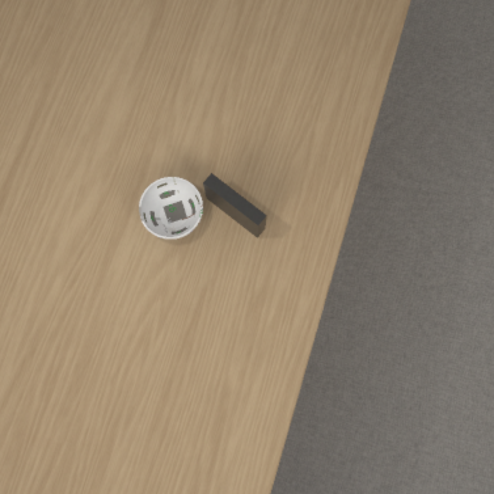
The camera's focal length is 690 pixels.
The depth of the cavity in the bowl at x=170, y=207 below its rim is 0.044 metres.
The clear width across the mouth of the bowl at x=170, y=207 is 0.097 metres.
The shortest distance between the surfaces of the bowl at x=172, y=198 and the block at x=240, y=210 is 0.009 metres.
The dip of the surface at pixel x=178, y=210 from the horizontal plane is 2°.
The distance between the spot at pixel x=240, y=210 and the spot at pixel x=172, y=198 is 0.150 metres.
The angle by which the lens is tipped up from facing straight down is 11°.
